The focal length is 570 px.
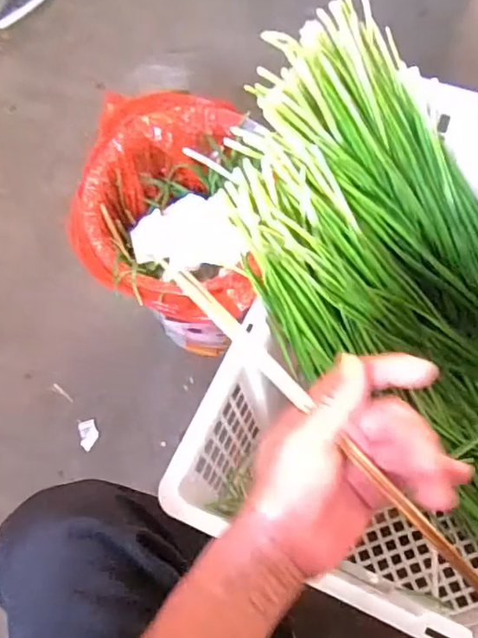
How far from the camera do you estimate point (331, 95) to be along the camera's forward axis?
473 mm

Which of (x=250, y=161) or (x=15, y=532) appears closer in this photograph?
(x=15, y=532)

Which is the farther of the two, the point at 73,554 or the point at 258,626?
the point at 73,554

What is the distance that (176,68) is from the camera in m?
1.168

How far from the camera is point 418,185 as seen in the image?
546mm

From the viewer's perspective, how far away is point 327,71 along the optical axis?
0.468m

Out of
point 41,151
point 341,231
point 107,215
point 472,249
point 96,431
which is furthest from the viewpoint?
point 41,151

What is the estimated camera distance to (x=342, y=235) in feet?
1.602

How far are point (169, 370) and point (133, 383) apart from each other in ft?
0.211

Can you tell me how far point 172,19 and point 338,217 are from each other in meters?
0.885

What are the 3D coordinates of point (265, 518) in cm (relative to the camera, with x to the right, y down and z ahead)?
(1.4, 10.4, 28.3)

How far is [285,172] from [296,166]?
0.043ft

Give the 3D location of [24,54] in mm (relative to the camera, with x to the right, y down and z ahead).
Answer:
(-401, -483, 1186)

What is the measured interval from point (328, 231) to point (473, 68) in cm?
82.1

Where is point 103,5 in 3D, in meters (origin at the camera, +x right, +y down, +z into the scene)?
(-0.256, -0.585, 1.215)

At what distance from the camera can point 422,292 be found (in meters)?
0.553

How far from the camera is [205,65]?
117.1 centimetres

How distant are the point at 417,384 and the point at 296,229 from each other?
18.8cm

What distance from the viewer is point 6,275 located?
989 mm

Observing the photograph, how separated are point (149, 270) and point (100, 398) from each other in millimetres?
282

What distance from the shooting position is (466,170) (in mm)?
610

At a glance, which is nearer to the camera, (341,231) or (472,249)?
(341,231)

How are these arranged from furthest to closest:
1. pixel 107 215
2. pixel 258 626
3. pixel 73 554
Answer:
1. pixel 107 215
2. pixel 73 554
3. pixel 258 626
